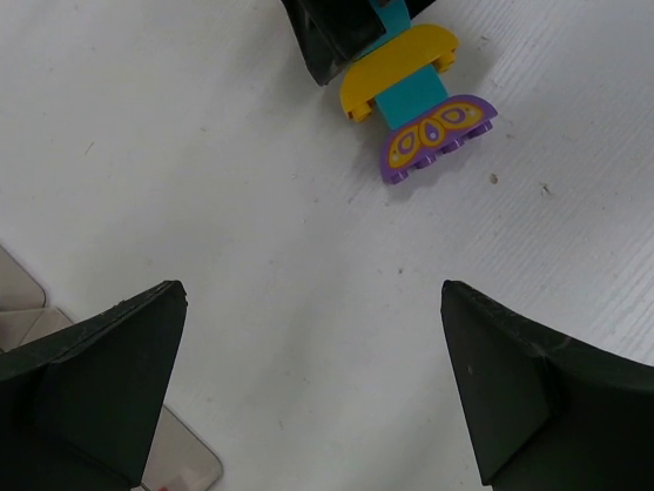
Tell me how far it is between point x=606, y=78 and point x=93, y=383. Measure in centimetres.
26.8 centimetres
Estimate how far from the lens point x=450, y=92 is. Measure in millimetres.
254 millimetres
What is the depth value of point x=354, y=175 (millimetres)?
262 millimetres
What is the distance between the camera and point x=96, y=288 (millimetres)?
292 millimetres
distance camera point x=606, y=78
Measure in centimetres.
23.7 centimetres
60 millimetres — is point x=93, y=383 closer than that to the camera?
No
